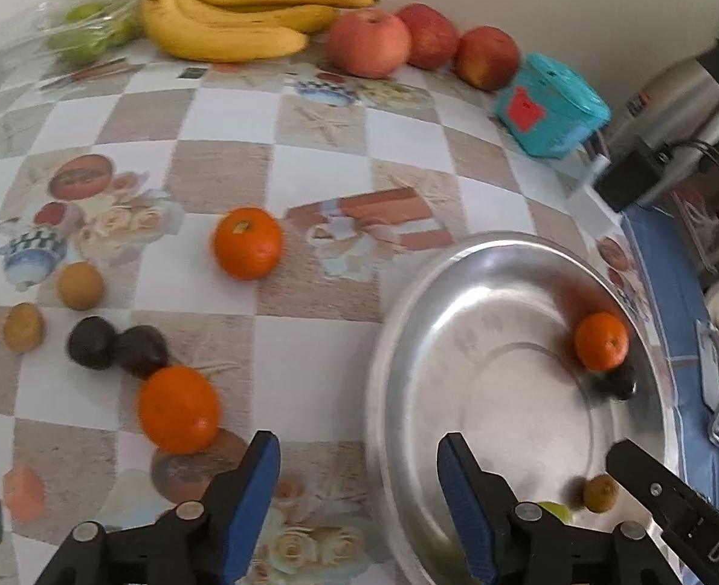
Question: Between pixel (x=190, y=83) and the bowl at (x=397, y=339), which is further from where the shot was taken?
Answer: pixel (x=190, y=83)

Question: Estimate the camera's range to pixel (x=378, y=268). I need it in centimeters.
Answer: 21.2 centimeters

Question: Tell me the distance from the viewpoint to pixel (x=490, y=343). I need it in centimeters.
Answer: 21.1 centimeters

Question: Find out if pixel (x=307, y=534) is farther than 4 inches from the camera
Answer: yes

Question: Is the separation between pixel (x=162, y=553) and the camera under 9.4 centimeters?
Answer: yes

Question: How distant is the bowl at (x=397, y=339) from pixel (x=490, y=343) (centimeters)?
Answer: 7.9 centimeters

